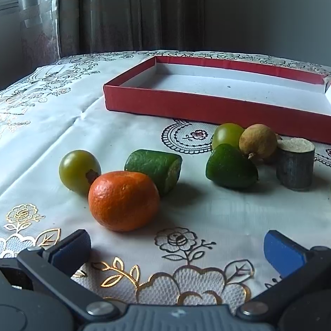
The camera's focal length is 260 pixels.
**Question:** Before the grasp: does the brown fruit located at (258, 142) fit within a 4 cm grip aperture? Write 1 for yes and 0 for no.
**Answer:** 1

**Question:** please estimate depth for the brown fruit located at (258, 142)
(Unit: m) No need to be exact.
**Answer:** about 0.19 m

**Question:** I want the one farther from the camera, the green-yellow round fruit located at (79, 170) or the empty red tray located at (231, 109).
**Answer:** the empty red tray

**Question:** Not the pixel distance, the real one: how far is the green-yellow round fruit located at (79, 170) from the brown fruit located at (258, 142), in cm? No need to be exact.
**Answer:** about 14 cm

